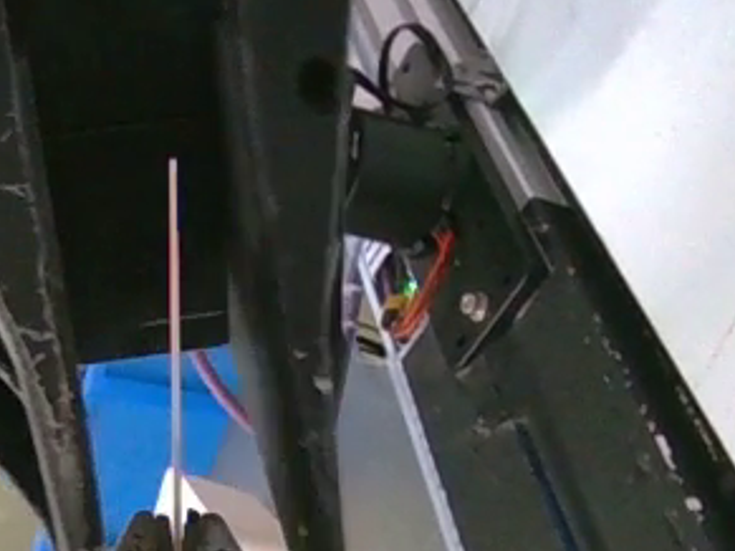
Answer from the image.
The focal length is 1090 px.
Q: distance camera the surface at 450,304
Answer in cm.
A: I'd say 54.7 cm.
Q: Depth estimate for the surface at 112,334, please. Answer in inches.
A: Roughly 7.7 in.
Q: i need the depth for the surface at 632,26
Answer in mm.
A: Approximately 493 mm.
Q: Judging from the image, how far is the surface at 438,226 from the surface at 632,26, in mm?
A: Around 129 mm.
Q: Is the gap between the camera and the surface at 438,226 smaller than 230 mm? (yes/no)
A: no
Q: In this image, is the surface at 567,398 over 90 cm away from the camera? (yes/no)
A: no
